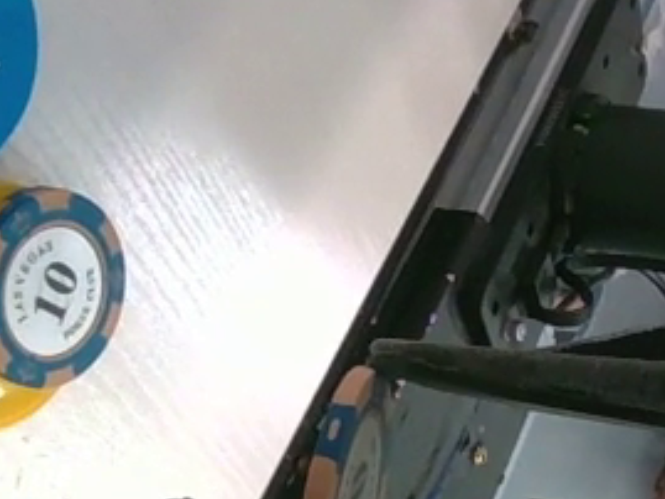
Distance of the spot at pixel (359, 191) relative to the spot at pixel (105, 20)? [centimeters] Roughly 12.2 cm.
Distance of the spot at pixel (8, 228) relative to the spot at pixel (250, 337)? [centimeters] Roughly 10.5 cm.
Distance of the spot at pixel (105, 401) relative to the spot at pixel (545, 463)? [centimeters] Roughly 32.3 cm.
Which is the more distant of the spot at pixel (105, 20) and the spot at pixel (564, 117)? I'd go with the spot at pixel (564, 117).
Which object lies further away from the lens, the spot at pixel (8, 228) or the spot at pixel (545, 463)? The more distant is the spot at pixel (545, 463).
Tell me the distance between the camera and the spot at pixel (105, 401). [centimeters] Around 24.9 cm.
